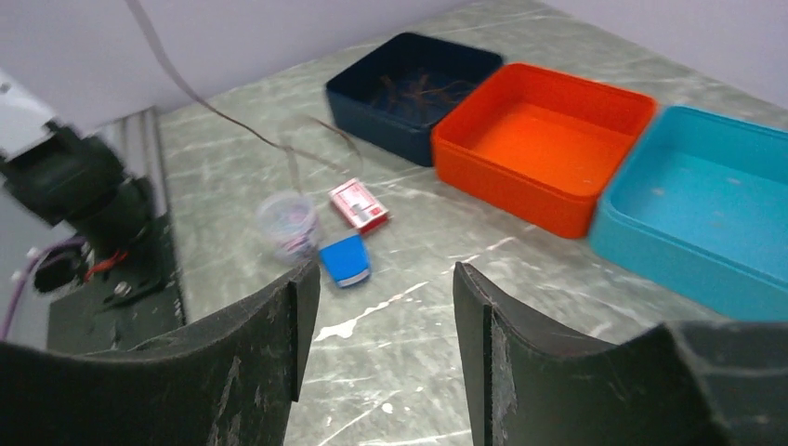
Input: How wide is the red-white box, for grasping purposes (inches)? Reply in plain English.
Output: Somewhere near 1.6 inches.
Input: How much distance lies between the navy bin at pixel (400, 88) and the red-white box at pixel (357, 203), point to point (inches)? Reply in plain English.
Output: They're about 9.9 inches apart.
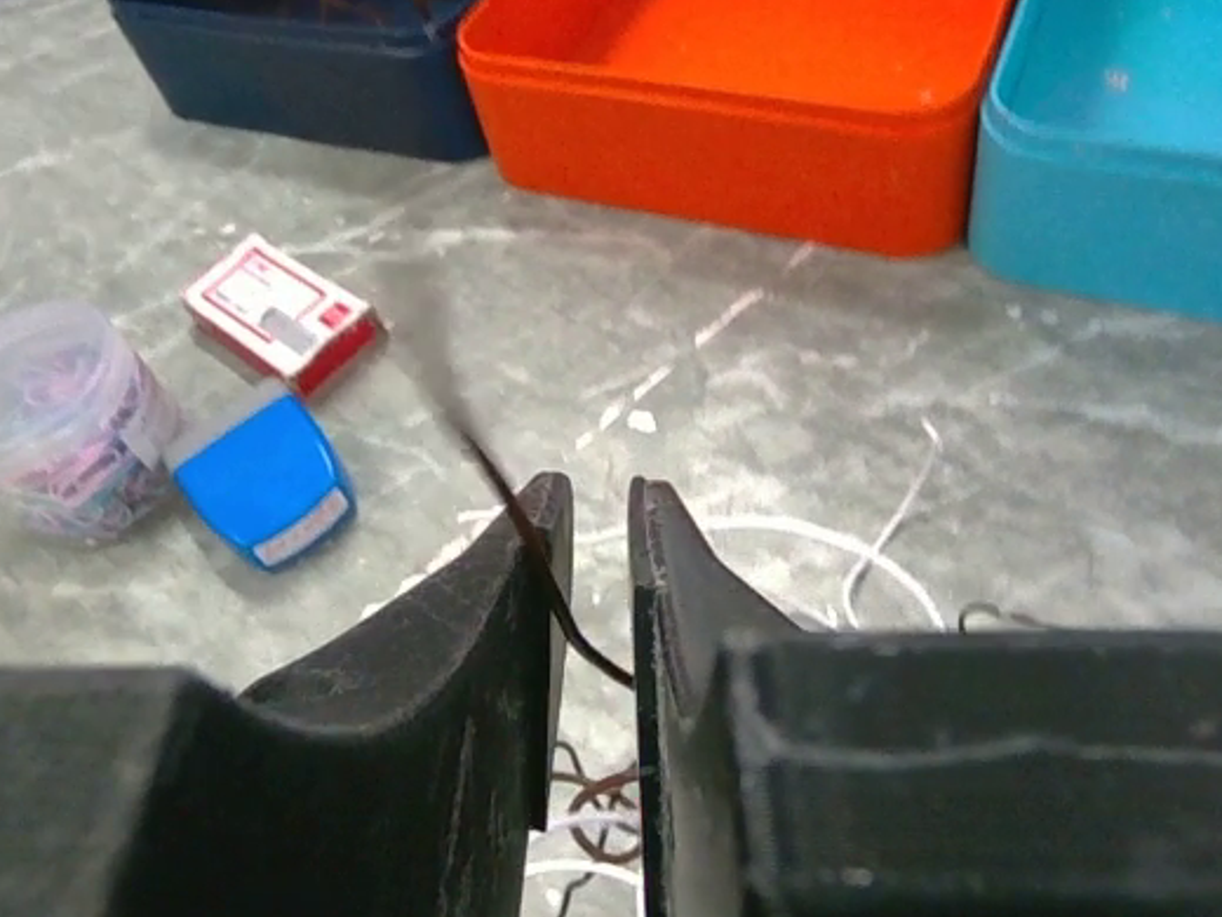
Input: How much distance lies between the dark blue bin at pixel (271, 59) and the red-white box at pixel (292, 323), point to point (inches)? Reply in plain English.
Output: They're about 5.0 inches apart.
